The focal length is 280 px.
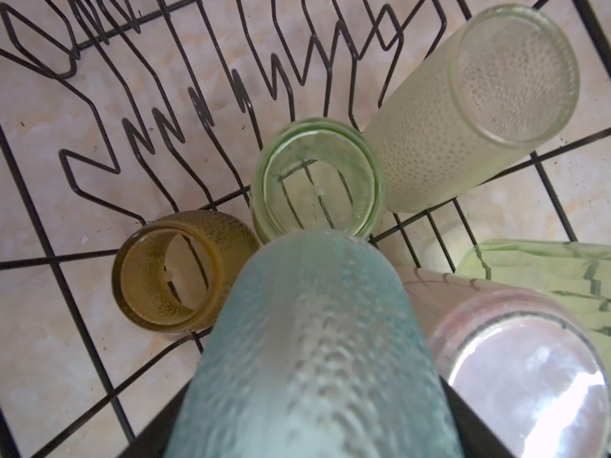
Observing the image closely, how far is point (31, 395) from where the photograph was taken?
0.227 meters

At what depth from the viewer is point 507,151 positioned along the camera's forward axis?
0.114m

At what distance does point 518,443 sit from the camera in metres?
0.100

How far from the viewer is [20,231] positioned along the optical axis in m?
0.234

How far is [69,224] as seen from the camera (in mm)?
235

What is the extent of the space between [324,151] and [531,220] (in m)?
0.236

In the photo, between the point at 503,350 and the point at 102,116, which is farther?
the point at 102,116

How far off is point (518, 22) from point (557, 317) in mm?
114

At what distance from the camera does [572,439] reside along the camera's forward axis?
3.92 inches

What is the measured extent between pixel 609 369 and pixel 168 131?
299mm

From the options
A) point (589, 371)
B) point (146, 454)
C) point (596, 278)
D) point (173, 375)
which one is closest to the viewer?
point (146, 454)

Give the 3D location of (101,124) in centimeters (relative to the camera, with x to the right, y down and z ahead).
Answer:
(-16.4, -7.8, 23.4)

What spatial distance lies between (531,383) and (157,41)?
0.316m

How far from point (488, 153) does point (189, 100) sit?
222 mm

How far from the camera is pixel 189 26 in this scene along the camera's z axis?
238 millimetres

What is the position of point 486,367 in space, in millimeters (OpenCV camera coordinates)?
(67, 48, 101)

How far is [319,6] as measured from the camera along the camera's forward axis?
24.5cm

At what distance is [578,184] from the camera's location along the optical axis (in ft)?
0.852

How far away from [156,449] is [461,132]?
0.141m

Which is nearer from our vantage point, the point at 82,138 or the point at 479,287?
the point at 479,287

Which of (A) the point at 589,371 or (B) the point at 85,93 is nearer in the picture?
(A) the point at 589,371

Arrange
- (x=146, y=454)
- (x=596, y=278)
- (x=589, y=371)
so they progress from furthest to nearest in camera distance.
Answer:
(x=596, y=278)
(x=589, y=371)
(x=146, y=454)

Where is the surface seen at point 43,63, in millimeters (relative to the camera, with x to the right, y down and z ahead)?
(-212, -126, 238)
